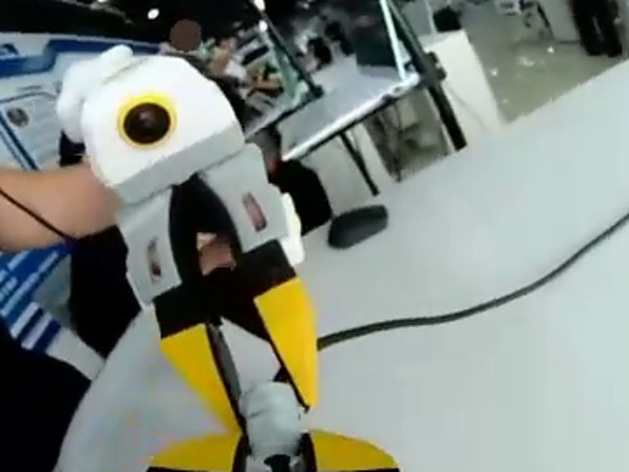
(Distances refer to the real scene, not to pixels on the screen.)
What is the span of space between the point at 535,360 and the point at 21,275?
1666mm

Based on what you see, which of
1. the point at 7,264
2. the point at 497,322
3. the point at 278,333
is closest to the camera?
the point at 278,333

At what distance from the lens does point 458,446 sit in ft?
0.745

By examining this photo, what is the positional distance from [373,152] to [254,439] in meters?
1.913

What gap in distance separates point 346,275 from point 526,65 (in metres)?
3.608

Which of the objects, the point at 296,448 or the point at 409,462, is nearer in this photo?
the point at 296,448

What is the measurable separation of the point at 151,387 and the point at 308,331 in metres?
0.229

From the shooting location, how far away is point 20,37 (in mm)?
1516

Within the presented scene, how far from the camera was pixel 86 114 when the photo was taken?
13.2cm

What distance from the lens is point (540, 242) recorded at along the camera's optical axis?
0.347m

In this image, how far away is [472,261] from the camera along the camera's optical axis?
383 millimetres

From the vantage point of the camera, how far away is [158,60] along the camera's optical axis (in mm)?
140

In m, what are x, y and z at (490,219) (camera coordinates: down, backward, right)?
(-0.022, -0.424, 0.219)

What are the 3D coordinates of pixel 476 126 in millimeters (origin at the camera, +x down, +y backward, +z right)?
(-617, -1896, 928)

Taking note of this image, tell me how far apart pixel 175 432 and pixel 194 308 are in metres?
0.198

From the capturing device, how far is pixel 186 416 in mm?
285

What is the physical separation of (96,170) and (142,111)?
3.7cm

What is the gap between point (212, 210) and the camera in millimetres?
184

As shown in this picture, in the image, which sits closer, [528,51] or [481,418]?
[481,418]

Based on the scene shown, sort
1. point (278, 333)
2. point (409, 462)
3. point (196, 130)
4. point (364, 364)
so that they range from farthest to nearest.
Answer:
point (364, 364)
point (409, 462)
point (196, 130)
point (278, 333)

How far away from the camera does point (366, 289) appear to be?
441 mm

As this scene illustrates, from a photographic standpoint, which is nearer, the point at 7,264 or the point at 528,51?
the point at 7,264

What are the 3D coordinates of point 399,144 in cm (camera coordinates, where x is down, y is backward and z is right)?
(-70.0, -273.4, 66.1)
